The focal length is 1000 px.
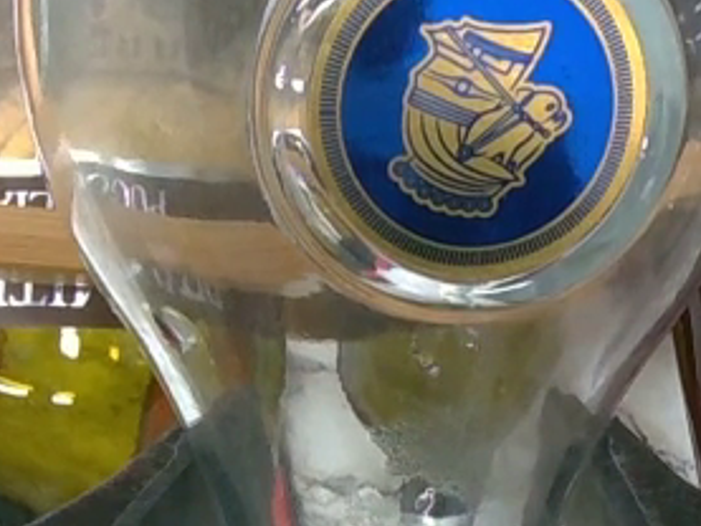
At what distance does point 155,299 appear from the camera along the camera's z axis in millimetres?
102

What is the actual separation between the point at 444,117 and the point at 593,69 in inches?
0.55

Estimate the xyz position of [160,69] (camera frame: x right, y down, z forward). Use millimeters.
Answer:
(-17, -18, 93)

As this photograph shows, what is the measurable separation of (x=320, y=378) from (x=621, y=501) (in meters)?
0.033

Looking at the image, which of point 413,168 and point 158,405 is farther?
point 158,405

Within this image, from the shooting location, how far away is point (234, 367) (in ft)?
0.334

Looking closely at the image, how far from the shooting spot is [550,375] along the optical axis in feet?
0.327

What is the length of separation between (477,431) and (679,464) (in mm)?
258

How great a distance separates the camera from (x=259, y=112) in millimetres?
89

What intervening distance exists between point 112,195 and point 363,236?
2.6 cm

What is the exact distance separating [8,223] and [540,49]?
3.19 inches

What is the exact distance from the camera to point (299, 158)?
0.290 ft

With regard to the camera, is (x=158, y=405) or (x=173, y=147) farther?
(x=158, y=405)

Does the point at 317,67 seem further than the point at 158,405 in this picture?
No

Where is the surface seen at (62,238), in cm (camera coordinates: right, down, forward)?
(-3.9, -0.3, 14.1)

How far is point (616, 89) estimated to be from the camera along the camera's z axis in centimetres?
8.7

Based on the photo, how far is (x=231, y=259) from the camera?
0.311 ft

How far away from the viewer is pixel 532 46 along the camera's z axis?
85 millimetres

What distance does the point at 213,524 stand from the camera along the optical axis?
0.113 meters

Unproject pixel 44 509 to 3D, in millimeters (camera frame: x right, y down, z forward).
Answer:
(-57, 46, 190)
